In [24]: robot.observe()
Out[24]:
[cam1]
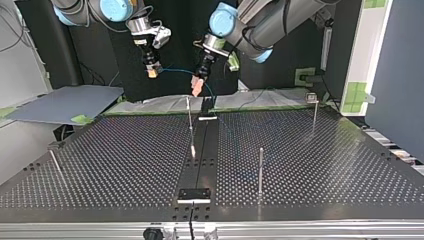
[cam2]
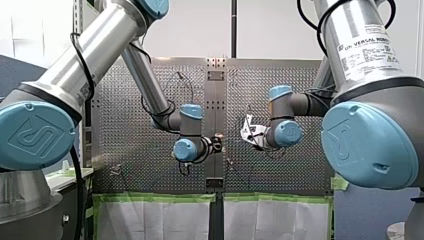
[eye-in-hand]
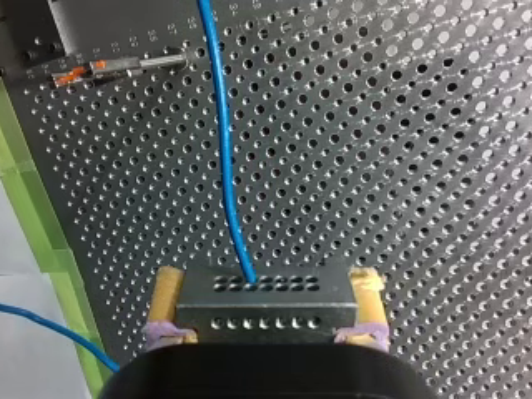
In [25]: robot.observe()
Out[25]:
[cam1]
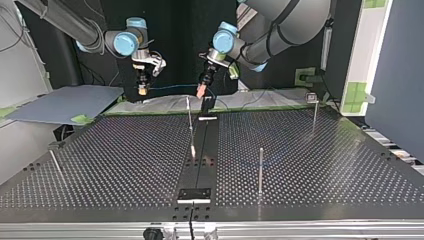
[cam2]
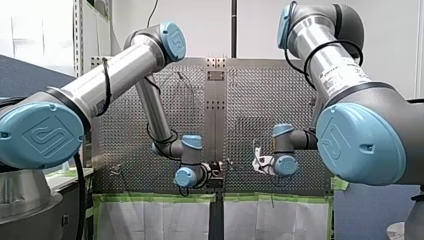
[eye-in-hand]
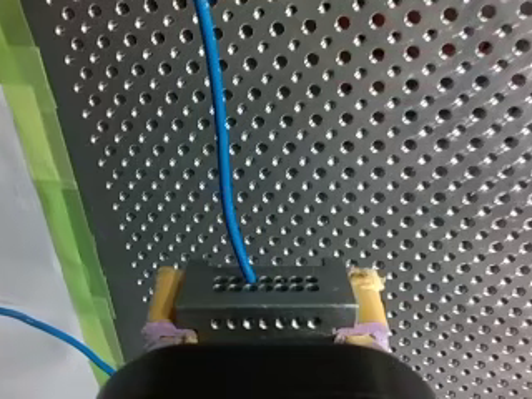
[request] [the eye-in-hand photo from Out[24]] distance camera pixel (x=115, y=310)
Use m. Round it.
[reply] 0.57 m.
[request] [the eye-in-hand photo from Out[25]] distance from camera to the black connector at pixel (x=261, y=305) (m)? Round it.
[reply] 0.11 m.
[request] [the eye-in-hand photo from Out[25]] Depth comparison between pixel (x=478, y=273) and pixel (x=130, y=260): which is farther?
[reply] Pixel (x=130, y=260).
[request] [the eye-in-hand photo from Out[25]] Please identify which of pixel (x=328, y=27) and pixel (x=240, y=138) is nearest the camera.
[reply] Pixel (x=328, y=27).
